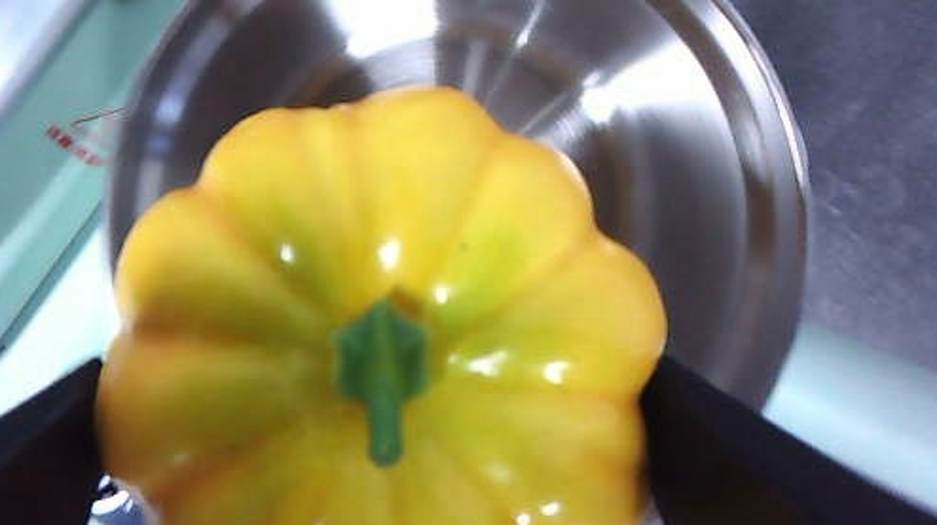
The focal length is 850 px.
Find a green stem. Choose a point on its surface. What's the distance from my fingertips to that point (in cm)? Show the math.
Where the fingertips would meet: at (378, 384), depth ~ 12.3 cm
Green stem: at (380, 347), depth ~ 10.2 cm
Ahead = object depth - fingertip depth = 10.2 - 12.3 = -2.1 cm
Right of the fingertips ~ 0.0 cm
Down from the fingertips ~ -0.9 cm
Straight-line distance = sqrt(ahead**2 + right**2 + down**2) = sqrt((-2.1)**2 + 0.0**2 + (-0.9)**2) = 2.3 cm
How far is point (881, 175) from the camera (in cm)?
32.0
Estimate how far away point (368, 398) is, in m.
0.101
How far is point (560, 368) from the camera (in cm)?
10.6
